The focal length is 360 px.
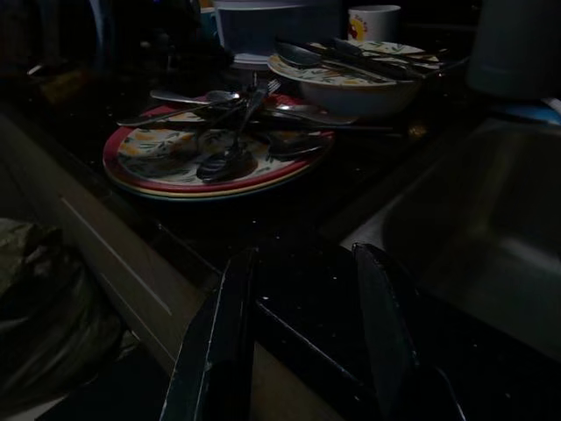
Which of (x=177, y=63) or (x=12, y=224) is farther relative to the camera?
(x=12, y=224)

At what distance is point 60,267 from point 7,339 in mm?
212

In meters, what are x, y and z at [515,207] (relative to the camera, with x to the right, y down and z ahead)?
(0.315, 0.007, 0.466)

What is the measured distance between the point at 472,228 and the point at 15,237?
3.541 ft

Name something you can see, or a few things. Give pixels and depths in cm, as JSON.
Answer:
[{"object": "plate", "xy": [140, 167], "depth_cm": 30.4}]

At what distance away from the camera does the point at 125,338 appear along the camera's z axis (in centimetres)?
112.1

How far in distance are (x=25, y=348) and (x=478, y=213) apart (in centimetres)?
114.1

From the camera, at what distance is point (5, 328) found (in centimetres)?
91.0

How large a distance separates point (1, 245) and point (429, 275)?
1030 mm

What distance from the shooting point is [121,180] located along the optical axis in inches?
11.26

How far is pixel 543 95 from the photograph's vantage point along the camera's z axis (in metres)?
0.43

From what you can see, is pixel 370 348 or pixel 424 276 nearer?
pixel 370 348

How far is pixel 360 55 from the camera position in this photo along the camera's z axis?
0.40m

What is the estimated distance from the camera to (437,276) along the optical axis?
46.7 centimetres

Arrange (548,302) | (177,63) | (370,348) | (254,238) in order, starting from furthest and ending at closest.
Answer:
(177,63)
(548,302)
(254,238)
(370,348)

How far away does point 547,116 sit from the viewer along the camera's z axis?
0.44m

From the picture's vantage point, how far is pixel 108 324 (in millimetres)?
1104

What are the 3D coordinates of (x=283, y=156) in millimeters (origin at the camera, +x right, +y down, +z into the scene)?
(3, -37, 287)
